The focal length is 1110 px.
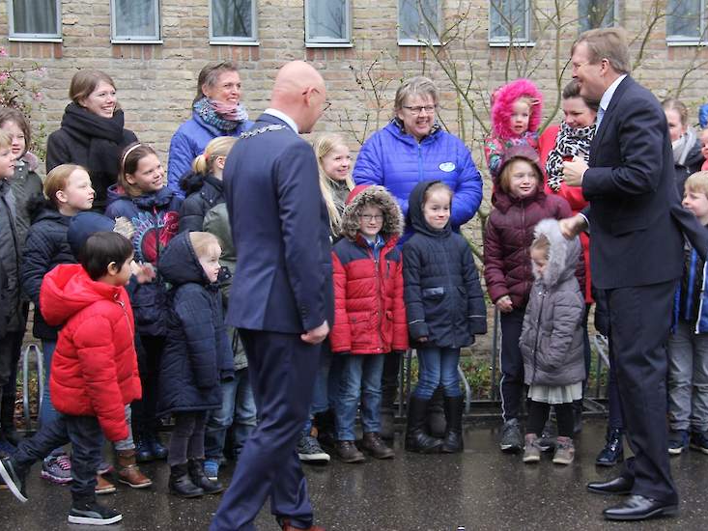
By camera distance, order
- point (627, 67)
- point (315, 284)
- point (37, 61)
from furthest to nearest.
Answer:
point (37, 61) > point (627, 67) > point (315, 284)

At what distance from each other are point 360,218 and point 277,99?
6.01 ft

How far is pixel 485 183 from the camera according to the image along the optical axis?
10.4 metres

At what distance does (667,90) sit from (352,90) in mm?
3022

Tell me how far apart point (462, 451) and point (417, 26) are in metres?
4.64

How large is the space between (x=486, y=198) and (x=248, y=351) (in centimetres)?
572

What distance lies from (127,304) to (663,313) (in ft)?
9.24

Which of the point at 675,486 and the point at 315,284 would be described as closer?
the point at 315,284

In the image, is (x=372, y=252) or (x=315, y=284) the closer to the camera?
(x=315, y=284)

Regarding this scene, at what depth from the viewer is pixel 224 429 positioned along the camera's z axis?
649 cm

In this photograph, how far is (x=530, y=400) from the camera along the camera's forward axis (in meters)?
7.04

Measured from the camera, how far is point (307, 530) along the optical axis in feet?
17.5

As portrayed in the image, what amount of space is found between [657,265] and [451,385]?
193 centimetres

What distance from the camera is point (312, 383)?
16.8 feet

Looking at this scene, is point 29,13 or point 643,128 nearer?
point 643,128

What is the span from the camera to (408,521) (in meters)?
5.72

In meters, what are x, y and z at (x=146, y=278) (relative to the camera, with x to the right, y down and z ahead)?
(-1.19, 0.07, 6.37)

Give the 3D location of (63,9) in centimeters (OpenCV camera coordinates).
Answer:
(-258, -227, 985)

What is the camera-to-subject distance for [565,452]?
270 inches

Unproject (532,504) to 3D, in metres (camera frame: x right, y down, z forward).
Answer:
(0.97, 1.30, 6.03)

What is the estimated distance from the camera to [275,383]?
5.01 m

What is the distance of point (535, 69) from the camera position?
33.6 ft

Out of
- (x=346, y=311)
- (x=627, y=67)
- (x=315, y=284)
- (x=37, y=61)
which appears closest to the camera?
(x=315, y=284)
